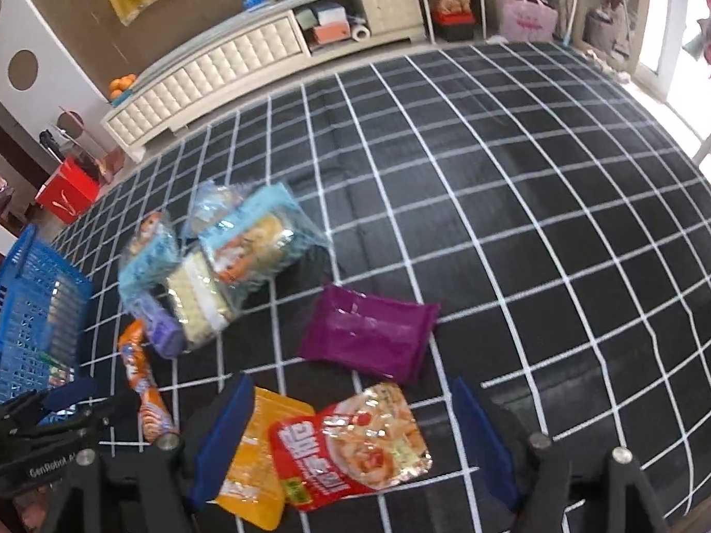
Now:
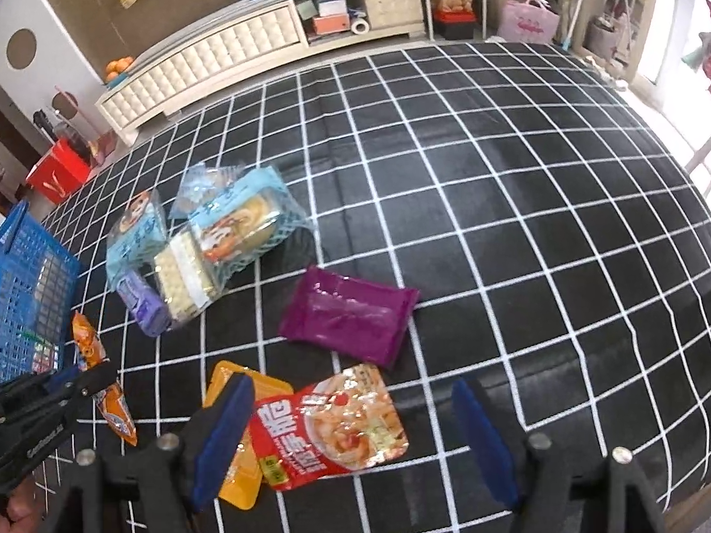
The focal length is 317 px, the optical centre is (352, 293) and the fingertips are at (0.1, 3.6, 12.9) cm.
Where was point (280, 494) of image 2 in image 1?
[304, 514]
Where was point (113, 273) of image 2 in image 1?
[126, 295]
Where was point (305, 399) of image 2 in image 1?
[327, 420]
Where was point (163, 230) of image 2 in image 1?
[175, 250]
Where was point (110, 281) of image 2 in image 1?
[123, 303]
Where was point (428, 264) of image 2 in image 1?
[446, 278]
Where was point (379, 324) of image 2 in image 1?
[399, 341]
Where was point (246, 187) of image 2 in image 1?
[257, 205]
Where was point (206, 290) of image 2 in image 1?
[222, 311]
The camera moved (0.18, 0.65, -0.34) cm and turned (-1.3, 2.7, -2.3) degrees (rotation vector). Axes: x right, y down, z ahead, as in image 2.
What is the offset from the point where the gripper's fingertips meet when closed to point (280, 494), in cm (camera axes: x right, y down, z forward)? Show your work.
Same point in image 1: (304, 514)
Lens distortion: too large to triangulate
Depth by eye ≈ 15.9 cm
Right of the camera ≈ -4.3 cm
Down from the camera ≈ 12.1 cm
Offset = (right, down, depth) − fingertips = (-4.3, 12.1, 15.9) − (0.1, 3.6, 12.9) = (-4.4, 8.5, 3.0) cm
Would the fingertips close on that exact spot? no
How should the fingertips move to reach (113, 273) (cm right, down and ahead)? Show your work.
Same point in image 1: (126, 295)
Lens distortion: too large to triangulate
Depth by eye ≈ 23.2 cm
Right of the camera ≈ -22.2 cm
Down from the camera ≈ -1.8 cm
Offset = (right, down, depth) − fingertips = (-22.2, -1.8, 23.2) − (0.1, 3.6, 12.9) = (-22.3, -5.4, 10.3) cm
Would the fingertips close on that exact spot? no
